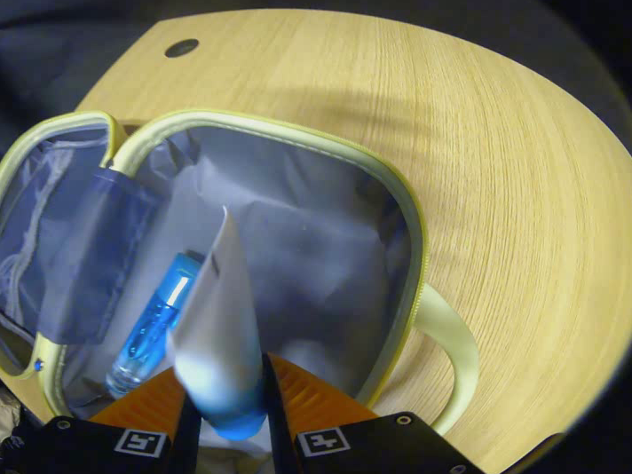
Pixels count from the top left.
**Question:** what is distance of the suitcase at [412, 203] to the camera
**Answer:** It's 6.0in away.

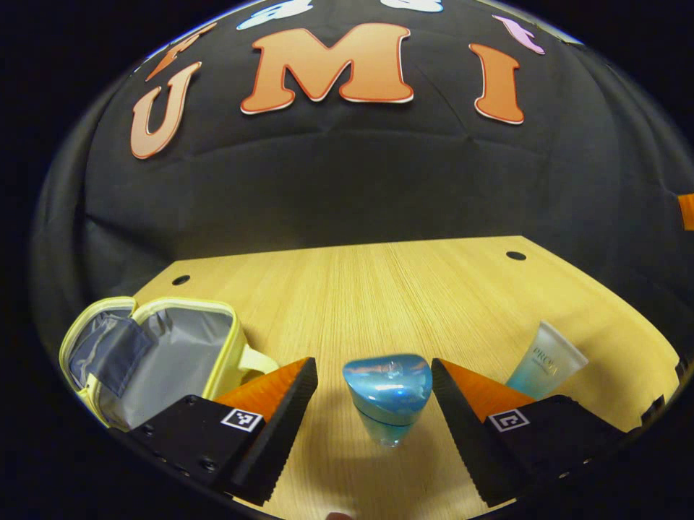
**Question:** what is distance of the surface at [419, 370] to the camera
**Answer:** It's 4.0in away.

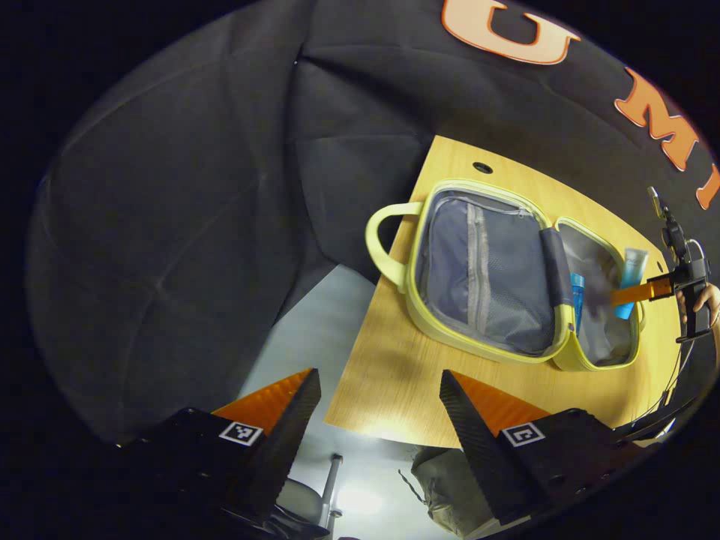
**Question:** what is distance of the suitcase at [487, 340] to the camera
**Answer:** It's 9.0in away.

